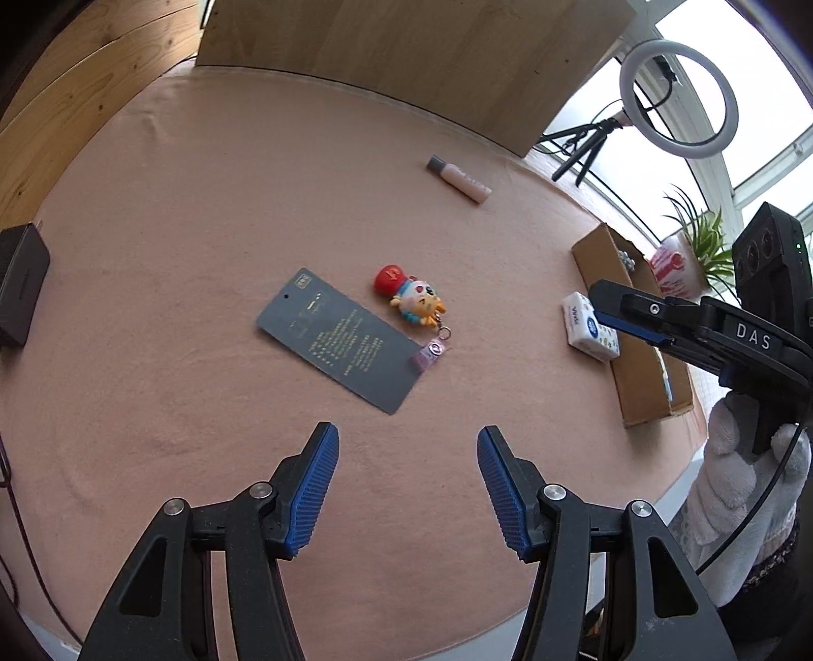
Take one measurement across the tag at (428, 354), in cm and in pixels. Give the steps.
Physical size ≈ 2.4 cm
Edges: (415, 366), (442, 342)
Size in the image = sqrt((442 - 415)^2 + (366 - 342)^2) = 36 px
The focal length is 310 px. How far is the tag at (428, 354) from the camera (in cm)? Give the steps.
Depth = focal length * physical size / size in the image = 310 * 2.4 / 36 = 20.7 cm
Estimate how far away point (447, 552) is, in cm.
15.6
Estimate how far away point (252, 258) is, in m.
0.168
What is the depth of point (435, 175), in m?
0.291
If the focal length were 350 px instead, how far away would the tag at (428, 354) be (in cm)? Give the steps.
Depth = focal length * physical size / size in the image = 350 * 2.4 / 36 = 23.3 cm
